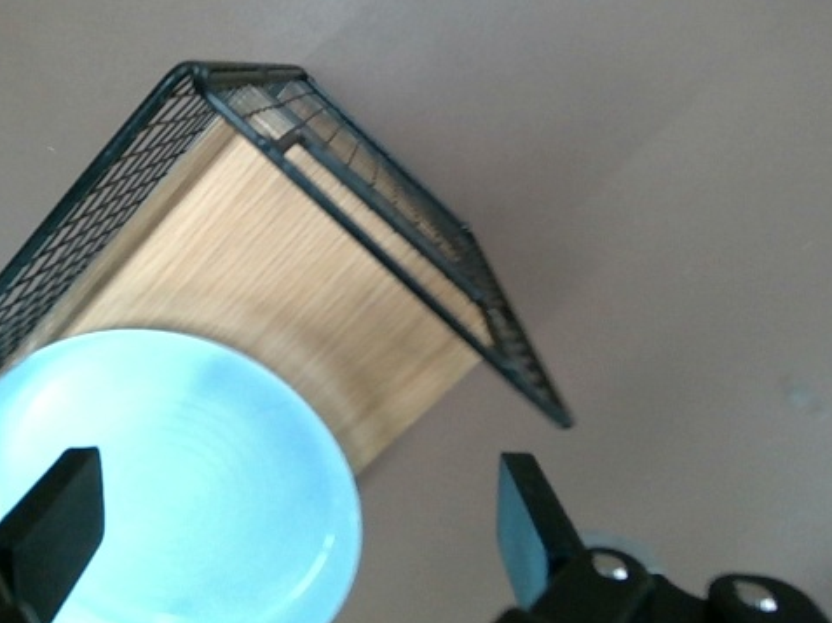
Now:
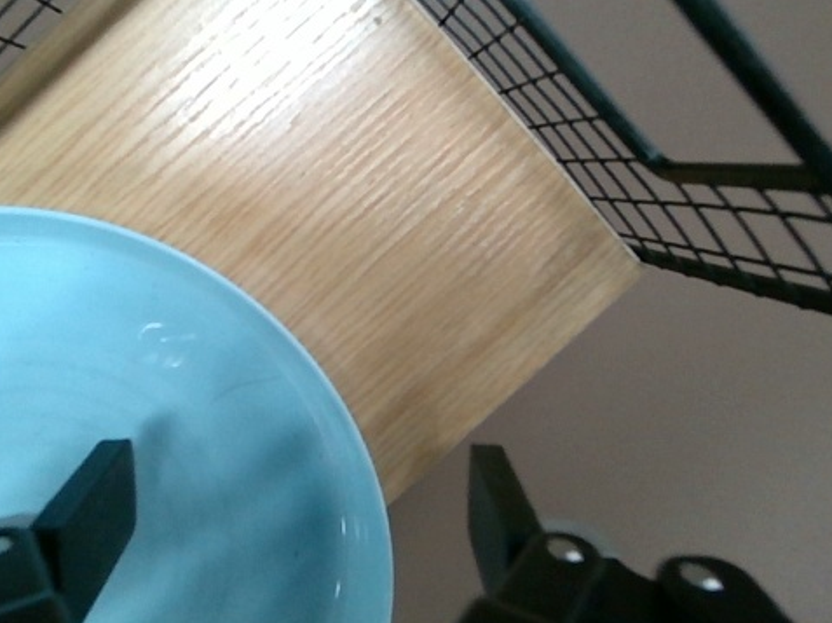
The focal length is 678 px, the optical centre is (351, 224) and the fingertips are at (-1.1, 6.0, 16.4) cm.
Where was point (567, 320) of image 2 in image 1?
[456, 369]
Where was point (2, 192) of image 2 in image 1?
[121, 306]
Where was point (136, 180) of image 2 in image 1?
[196, 296]
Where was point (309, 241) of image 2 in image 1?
[300, 325]
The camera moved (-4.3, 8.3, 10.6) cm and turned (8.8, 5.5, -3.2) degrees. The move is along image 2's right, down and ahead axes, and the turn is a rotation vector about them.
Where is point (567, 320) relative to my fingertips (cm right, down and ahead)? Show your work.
In image 1: (456, 369)
Lens distortion: small
With the camera's turn undone = (456, 369) rotated by (-8.8, -5.5, 3.2) degrees = (382, 485)
Shift in x = 382 − 567 = -185 px
Pixels from centre = 382 − 351 = 31 px
Depth = (focal length × move right − pixels from centre × move ahead) ÷ shift = (678 × (-4.3) − 31 × 10.6) ÷ (-185) = (-2915.4 − 328.6) ÷ (-185) = -3244 ÷ (-185) = 17.5 cm
Right of the camera = (x − centre x) × depth ÷ focal length = (567 − 351) × 17.5 ÷ 678 = 5.6 cm
Down from the camera = (y − centre y) × depth ÷ focal length = (320 − 224) × 17.5 ÷ 678 = 2.5 cm
Offset = (right, down, depth) − fingertips = (5.6, 2.5, 17.5) − (-1.1, 6.0, 16.4) = (6.7, -3.5, 1.1) cm
Between the fingers? no
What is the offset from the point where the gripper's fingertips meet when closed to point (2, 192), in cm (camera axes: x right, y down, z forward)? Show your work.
In image 1: (121, 306)
Lens distortion: small
With the camera's turn undone = (121, 306) rotated by (-8.8, -5.5, 3.2) degrees = (30, 404)
Shift in y = 404 − 192 = 212 px
Pixels from centre = 404 − 224 = 180 px
Depth = (focal length × move down − pixels from centre × move ahead) ÷ shift = (678 × 8.3 − 180 × 10.6) ÷ 212 = (5627.4 − 1908) ÷ 212 = 3719.4 ÷ 212 = 17.5 cm
Right of the camera = (x − centre x) × depth ÷ focal length = (2 − 351) × 17.5 ÷ 678 = -9.0 cm
Down from the camera = (y − centre y) × depth ÷ focal length = (192 − 224) × 17.5 ÷ 678 = -0.8 cm
Offset = (right, down, depth) − fingertips = (-9.0, -0.8, 17.5) − (-1.1, 6.0, 16.4) = (-7.9, -6.8, 1.1) cm
Between the fingers? no
